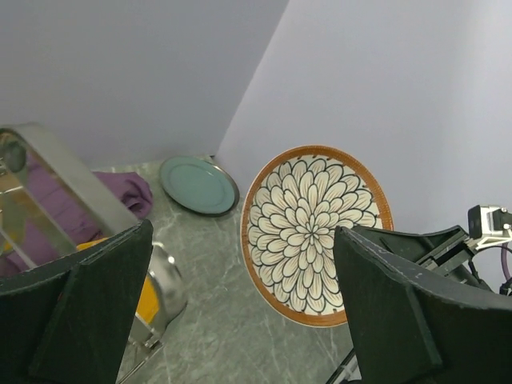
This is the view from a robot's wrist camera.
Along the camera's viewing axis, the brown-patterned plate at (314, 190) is 39 cm out.
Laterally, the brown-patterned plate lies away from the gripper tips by 8 cm right.
